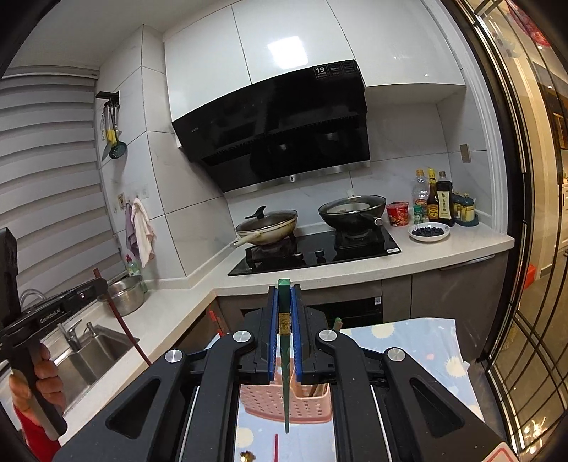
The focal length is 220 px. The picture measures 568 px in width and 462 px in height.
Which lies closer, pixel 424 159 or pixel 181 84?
pixel 181 84

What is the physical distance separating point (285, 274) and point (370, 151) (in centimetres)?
83.3

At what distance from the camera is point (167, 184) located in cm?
88.2

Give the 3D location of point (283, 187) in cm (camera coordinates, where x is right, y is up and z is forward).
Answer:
(-1.2, 30.8, 128.9)

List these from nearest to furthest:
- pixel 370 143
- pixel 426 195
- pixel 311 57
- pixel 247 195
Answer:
pixel 311 57 → pixel 426 195 → pixel 370 143 → pixel 247 195

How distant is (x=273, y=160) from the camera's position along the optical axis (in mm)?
1133

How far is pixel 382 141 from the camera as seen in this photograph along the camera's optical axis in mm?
1080

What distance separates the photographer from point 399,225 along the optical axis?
1052mm

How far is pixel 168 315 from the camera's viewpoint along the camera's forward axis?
0.725 metres

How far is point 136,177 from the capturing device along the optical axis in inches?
32.76

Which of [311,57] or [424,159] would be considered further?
[424,159]

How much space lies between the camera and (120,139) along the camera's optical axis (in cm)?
79.0

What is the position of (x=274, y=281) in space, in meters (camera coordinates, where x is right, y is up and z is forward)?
(-0.043, -0.161, 0.832)

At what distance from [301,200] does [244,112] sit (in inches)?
24.64

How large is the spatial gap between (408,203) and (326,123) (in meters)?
0.595

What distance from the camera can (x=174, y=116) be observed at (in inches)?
34.83

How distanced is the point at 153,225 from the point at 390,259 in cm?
101.4

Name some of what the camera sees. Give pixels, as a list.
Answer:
- green chopstick (284, 372)
